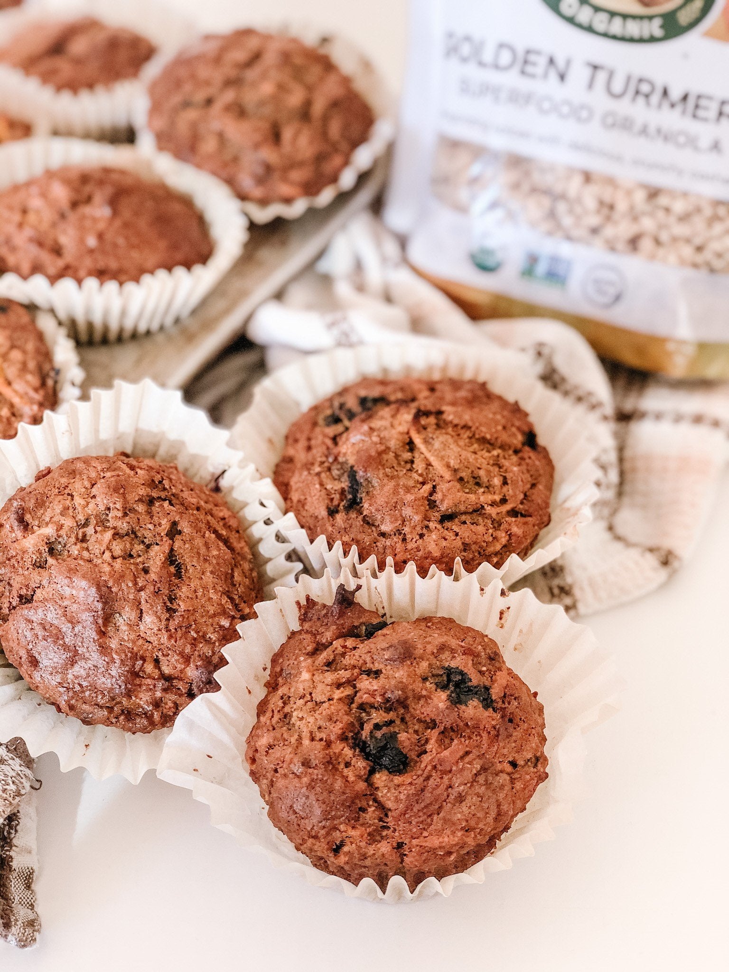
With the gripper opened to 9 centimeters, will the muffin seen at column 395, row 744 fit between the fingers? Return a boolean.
True
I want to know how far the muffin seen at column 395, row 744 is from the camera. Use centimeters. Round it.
Its depth is about 32 centimeters.
